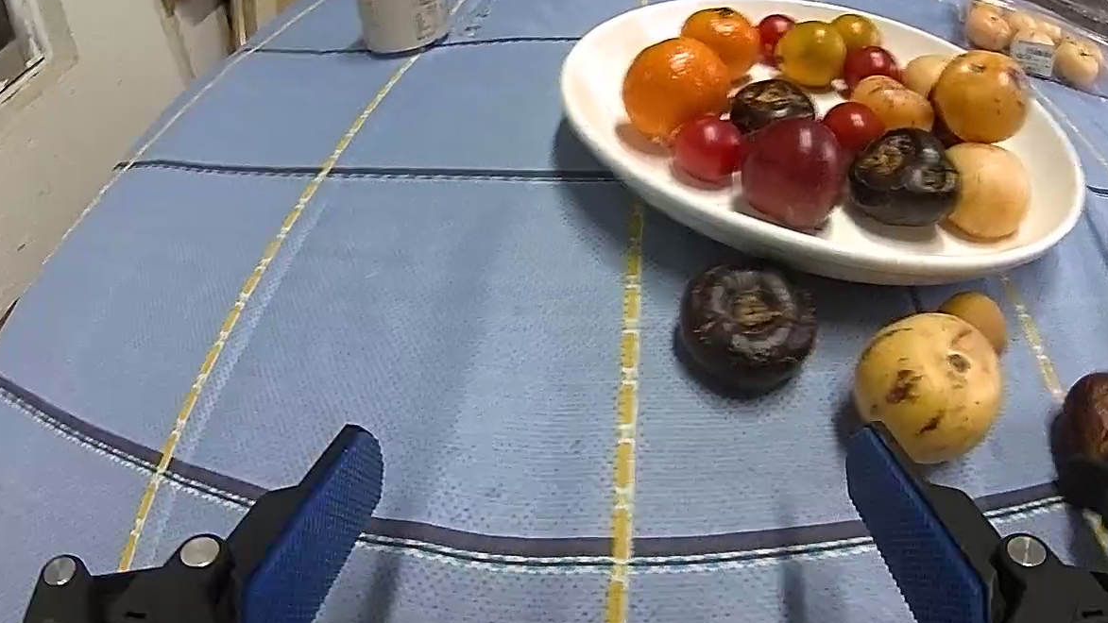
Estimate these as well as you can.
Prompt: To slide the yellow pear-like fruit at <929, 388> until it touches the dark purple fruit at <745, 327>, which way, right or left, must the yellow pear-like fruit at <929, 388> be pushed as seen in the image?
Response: Left

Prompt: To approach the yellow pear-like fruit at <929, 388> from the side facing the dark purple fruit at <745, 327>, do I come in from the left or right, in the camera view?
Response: Left

